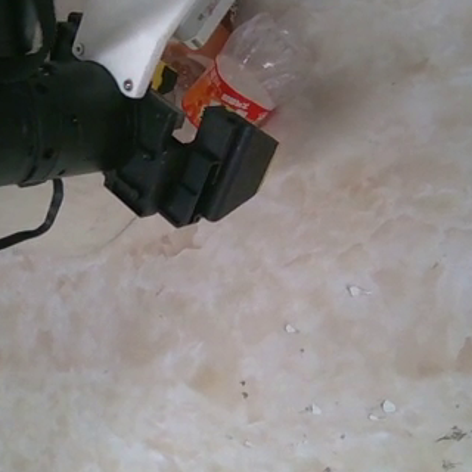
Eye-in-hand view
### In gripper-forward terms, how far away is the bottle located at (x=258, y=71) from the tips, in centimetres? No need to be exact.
about 38 centimetres

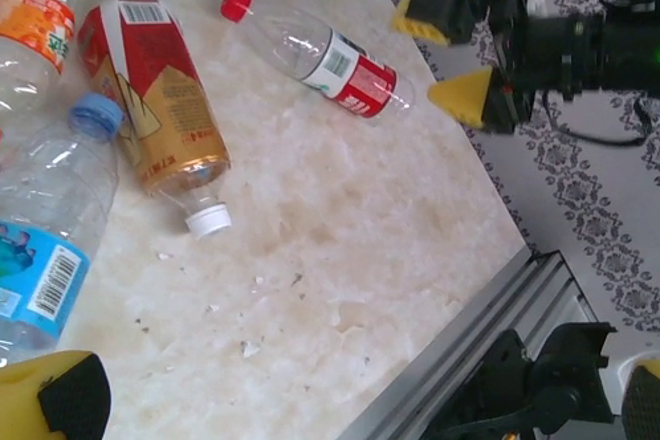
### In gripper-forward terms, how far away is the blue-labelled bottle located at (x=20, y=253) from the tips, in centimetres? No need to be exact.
about 15 centimetres

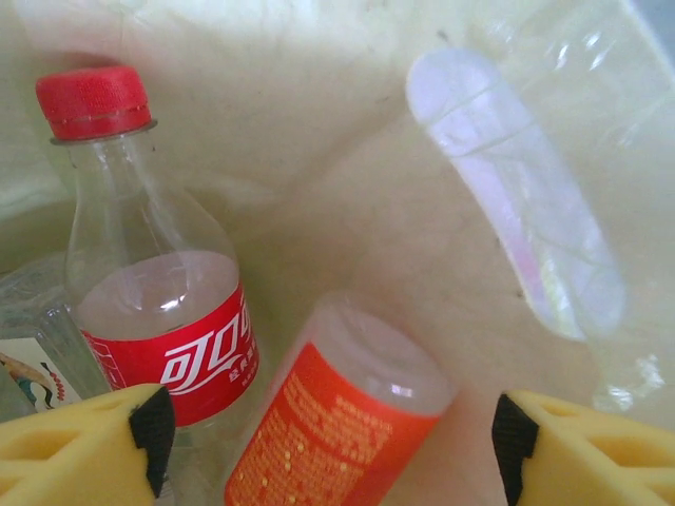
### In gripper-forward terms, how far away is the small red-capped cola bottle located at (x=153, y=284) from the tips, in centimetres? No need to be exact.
about 6 centimetres

